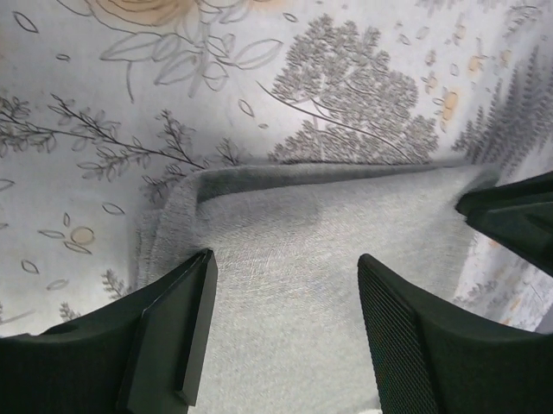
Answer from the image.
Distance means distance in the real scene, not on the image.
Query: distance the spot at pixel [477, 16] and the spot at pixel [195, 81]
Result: 16.0 cm
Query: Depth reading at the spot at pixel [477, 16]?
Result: 19.4 cm
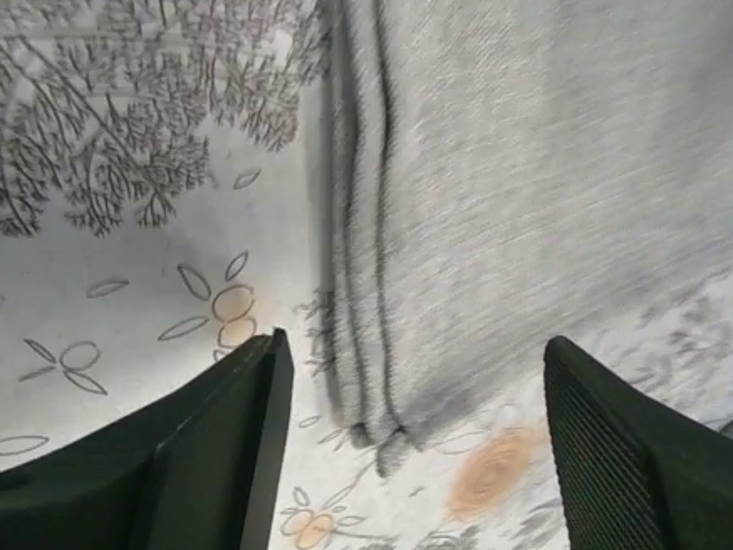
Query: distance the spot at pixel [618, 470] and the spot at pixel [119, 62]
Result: 9.7 cm
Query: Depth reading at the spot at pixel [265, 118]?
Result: 13.9 cm
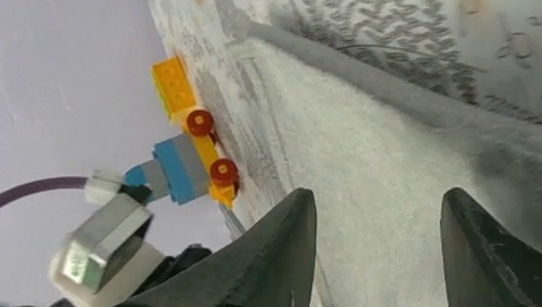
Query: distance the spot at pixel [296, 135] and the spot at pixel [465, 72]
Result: 14.5 cm
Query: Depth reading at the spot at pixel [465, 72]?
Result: 15.2 cm
